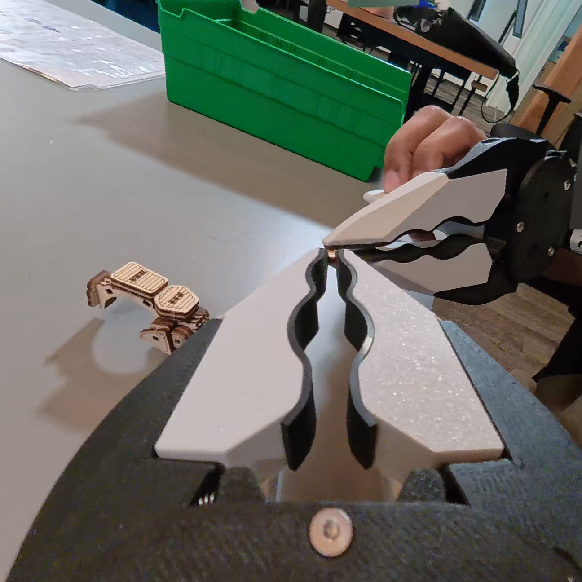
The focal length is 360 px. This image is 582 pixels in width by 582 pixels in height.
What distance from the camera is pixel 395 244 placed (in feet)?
0.618

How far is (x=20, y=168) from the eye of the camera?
0.297 meters

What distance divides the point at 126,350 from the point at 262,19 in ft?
1.787

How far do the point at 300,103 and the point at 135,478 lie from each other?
41.8 centimetres

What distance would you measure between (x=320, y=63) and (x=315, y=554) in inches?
24.71

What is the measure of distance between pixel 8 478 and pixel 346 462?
14.2cm

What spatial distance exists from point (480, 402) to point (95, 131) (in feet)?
1.331

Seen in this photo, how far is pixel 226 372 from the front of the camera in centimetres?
8.2

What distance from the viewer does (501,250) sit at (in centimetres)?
18.9

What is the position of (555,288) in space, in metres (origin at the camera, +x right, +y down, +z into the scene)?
(0.269, -0.003, 0.334)

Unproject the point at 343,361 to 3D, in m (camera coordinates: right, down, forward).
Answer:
(0.036, 0.046, 0.235)

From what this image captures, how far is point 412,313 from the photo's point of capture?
9.4cm

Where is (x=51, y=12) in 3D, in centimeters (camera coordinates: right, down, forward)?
(-34.3, -40.7, 57.5)

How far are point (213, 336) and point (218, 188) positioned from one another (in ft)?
0.918

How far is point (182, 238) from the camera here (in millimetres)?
284

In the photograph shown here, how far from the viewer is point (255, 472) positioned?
0.225 ft

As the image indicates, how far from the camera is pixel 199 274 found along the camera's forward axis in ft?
0.859

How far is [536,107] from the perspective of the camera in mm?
2161
